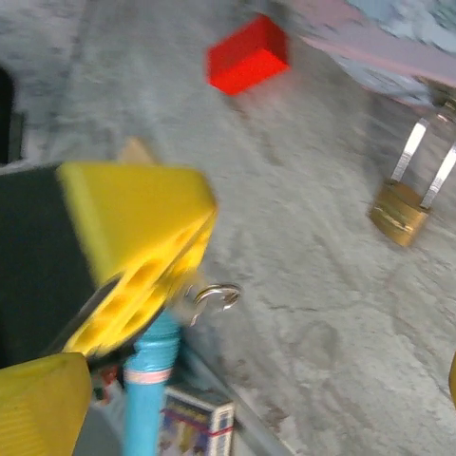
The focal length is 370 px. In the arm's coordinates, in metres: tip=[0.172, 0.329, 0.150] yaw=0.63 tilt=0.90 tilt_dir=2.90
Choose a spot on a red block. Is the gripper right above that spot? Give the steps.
Red block: pixel (253, 54)
Spot straight below the gripper: (430, 331)
Error right in the picture ≈ -0.088 m
Error up in the picture ≈ 0.188 m
Picture right, in the arm's axes = (cos(yaw), sin(yaw)) = (cos(0.63), sin(0.63)) = (0.808, 0.589)
Picture up, in the arm's axes = (-sin(yaw), cos(yaw)) = (-0.589, 0.808)
Move = error right × picture right + error up × picture up = -0.088 × (0.808, 0.589) + 0.188 × (-0.589, 0.808) = (-0.182, 0.100) m
Target = tip + move = (0.172, 0.329) + (-0.182, 0.100) = (-0.010, 0.429) m
Length of the move = √((-0.182)² + 0.100²) = 0.208 m
Lined up (within 0.02 m)? 0.208 ≥ 0.02, so no
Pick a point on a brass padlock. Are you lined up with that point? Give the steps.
Brass padlock: pixel (399, 211)
Spot straight below the gripper: (430, 331)
Error right in the picture ≈ -0.003 m
Error up in the picture ≈ 0.063 m
Picture right, in the arm's axes = (cos(yaw), sin(yaw)) = (cos(0.63), sin(0.63)) = (0.808, 0.589)
Picture up, in the arm's axes = (-sin(yaw), cos(yaw)) = (-0.589, 0.808)
Move = error right × picture right + error up × picture up = -0.003 × (0.808, 0.589) + 0.063 × (-0.589, 0.808) = (-0.040, 0.049) m
Target = tip + move = (0.172, 0.329) + (-0.040, 0.049) = (0.132, 0.378) m
Length of the move = √((-0.040)² + 0.049²) = 0.063 m
Lined up (within 0.02 m)? 0.063 ≥ 0.02, so no
